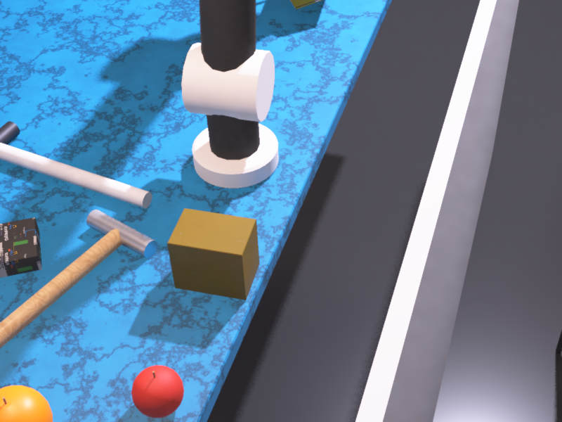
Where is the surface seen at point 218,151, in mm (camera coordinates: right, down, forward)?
(-92, -88, 1274)

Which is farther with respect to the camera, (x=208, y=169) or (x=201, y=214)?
(x=208, y=169)

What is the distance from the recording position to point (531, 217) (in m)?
2.35

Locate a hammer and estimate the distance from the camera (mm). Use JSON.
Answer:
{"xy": [78, 270], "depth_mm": 1141}

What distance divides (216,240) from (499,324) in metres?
1.19

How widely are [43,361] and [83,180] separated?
315 millimetres

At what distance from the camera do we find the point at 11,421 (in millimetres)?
917

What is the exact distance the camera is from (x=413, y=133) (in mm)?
2629

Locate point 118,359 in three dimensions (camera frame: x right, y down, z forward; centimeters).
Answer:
(-20.0, 18.3, 106.0)

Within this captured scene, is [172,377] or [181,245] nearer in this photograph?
[172,377]

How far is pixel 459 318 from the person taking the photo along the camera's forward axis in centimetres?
209.9

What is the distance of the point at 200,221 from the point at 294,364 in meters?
0.98

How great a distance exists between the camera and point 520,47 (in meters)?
2.95

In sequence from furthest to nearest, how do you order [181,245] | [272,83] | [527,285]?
[527,285] → [272,83] → [181,245]

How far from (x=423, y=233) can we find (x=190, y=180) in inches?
21.94

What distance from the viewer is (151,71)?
4.974ft

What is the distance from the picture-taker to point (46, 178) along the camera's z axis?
4.309 ft

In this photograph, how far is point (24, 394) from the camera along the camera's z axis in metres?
0.94
